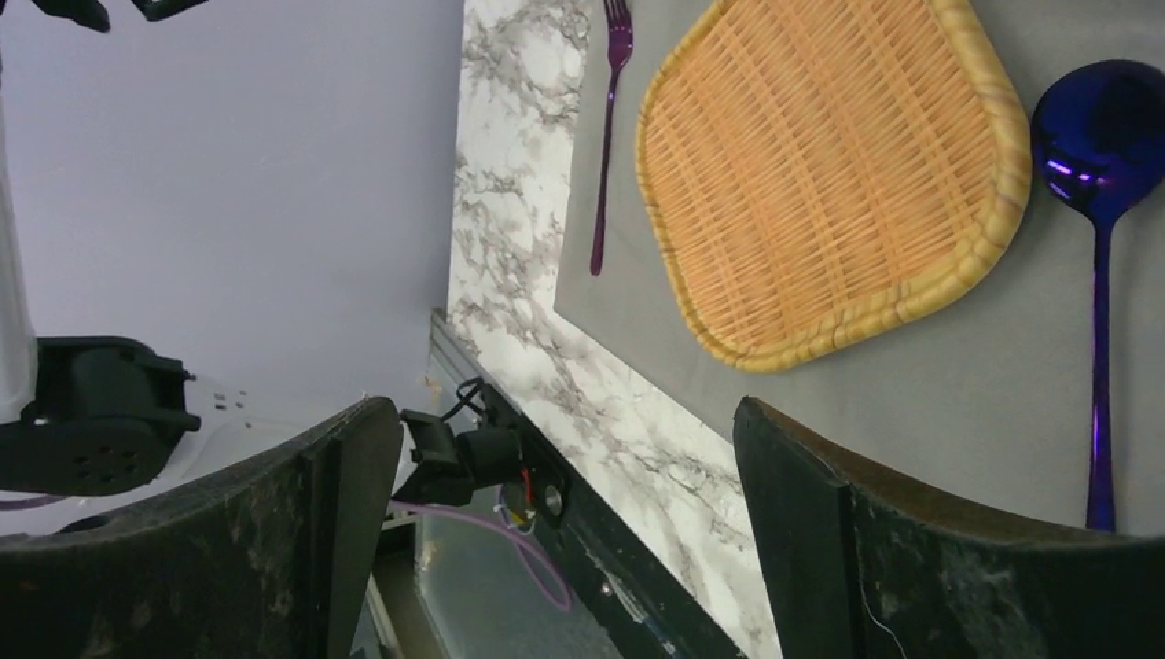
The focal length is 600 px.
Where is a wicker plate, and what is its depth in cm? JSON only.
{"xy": [824, 165], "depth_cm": 30.0}
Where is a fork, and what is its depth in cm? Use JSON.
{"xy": [606, 137], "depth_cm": 45.2}
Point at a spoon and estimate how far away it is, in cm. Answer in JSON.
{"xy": [1101, 153], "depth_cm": 20.1}
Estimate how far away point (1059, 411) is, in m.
0.230
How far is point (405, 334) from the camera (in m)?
0.848
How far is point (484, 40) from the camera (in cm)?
63.5
